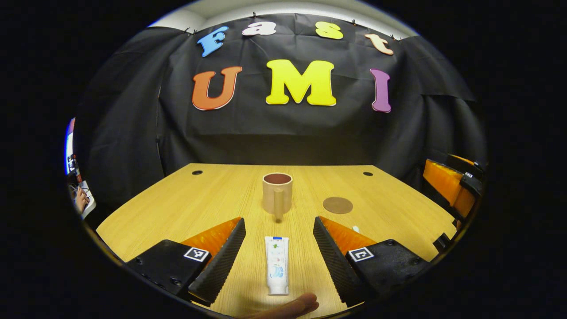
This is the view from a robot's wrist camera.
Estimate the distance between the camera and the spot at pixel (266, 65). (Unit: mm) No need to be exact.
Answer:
532 mm.
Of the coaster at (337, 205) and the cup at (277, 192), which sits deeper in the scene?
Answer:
The coaster.
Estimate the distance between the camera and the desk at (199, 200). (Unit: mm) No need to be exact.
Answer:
353 mm.
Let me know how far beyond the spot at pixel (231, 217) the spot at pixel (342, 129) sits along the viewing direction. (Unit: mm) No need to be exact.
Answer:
328 mm.
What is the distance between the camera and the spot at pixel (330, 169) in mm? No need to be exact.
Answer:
632 mm.
